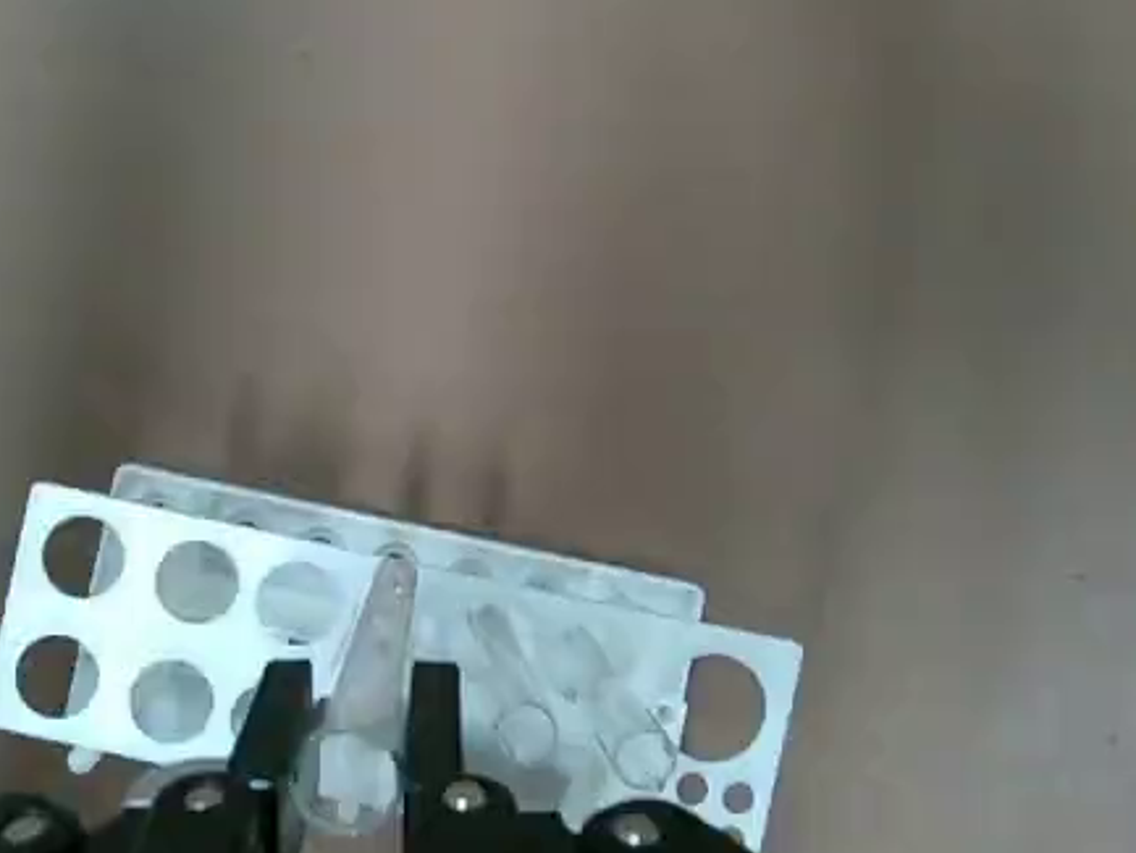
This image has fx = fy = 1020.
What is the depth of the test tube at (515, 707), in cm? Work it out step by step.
Physical size ≈ 4.8 cm
Edge pixels: (472, 610), (541, 763)
Size in pixels = √((541 - 472)² + (763 - 610)²) = 168 px
Distance = focal length · physical size / size in pixels = 1020 · 4.8 / 168 = 29.1 cm
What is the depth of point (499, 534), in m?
0.383
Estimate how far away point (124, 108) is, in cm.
38.1
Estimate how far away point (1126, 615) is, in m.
0.392
